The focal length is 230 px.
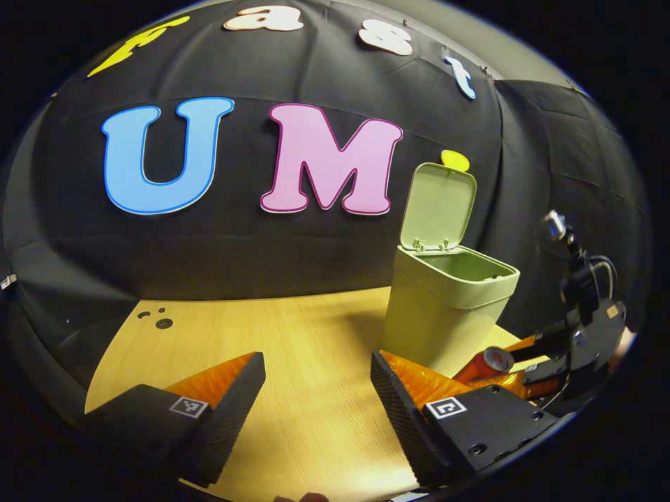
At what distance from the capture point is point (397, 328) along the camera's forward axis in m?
0.42

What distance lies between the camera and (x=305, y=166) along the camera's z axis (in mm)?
479

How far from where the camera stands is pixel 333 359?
1.434 feet

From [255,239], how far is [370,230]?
0.32m

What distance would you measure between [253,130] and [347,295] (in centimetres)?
60.1

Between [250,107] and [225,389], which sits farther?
[250,107]

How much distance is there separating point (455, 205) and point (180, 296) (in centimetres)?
77.0

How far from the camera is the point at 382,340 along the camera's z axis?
1.605 feet

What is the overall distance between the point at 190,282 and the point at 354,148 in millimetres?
584

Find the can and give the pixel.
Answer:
(486, 362)

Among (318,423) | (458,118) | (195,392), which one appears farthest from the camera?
(458,118)

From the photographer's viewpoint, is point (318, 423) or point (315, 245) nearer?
point (318, 423)

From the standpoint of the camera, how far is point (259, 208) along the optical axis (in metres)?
0.48

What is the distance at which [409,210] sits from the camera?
1.369 feet

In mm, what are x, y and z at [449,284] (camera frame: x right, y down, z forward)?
(163, 53, 285)

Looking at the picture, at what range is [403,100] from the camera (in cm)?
48.3

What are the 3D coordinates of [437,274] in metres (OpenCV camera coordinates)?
(0.153, 0.038, 0.307)

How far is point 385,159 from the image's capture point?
0.54 metres

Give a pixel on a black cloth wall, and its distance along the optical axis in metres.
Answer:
(259, 251), 0.536 metres
